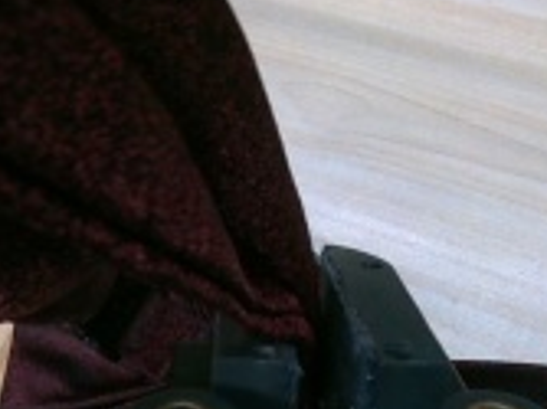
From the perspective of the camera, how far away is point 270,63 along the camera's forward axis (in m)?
0.248

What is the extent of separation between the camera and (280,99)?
24.1 cm

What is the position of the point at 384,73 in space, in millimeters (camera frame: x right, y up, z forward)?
(36, 42, 239)

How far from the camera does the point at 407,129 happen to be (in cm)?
22.9

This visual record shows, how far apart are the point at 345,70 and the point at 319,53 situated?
0.038 feet

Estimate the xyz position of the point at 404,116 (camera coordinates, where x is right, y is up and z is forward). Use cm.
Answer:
(4.1, 2.8, 23.1)

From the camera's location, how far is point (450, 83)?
23.3cm

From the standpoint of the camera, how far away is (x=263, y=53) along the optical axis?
0.821ft

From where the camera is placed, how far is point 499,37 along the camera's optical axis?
0.780 ft

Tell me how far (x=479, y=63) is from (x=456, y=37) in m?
0.012

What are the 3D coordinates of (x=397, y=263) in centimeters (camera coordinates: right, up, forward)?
(3.6, -1.8, 21.0)

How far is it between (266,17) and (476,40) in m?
0.071

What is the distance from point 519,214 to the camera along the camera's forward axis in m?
0.211

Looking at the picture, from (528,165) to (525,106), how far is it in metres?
0.020

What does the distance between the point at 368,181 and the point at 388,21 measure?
2.38 inches

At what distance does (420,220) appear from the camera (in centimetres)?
21.5

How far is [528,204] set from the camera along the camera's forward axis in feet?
0.694
